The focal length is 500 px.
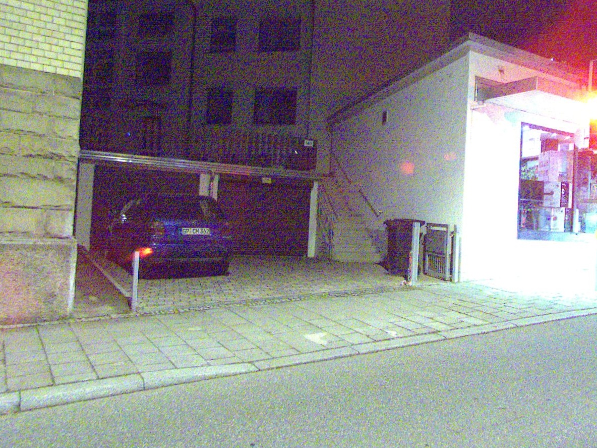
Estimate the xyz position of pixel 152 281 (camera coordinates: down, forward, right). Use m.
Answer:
(0.85, 7.72, -2.25)

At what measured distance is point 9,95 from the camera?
5208 millimetres

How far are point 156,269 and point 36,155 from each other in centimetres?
392

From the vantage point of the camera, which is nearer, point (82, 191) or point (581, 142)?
point (581, 142)

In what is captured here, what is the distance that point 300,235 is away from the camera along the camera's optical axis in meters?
13.8

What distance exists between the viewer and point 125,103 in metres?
19.0

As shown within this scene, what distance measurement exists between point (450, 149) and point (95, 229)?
8289mm

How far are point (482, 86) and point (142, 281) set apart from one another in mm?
6641

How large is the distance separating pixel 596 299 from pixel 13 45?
27.9 ft

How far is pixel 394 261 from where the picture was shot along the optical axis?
991 cm

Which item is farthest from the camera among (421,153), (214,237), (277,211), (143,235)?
(277,211)

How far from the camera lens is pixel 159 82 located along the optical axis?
1901 centimetres

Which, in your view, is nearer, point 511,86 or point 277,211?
point 511,86

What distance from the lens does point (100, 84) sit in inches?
777

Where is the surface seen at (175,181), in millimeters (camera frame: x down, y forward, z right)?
(-1034, 12586, -3111)

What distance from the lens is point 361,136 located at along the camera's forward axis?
13.7 meters

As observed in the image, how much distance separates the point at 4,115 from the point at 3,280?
168 centimetres

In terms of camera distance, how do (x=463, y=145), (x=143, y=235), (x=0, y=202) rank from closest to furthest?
(x=0, y=202) → (x=143, y=235) → (x=463, y=145)

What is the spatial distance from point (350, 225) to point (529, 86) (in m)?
6.29

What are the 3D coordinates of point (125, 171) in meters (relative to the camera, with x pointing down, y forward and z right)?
(-1.25, 12.13, -4.23)

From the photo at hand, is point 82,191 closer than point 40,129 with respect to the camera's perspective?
No

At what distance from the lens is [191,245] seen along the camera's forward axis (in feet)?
26.6

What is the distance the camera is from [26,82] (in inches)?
208
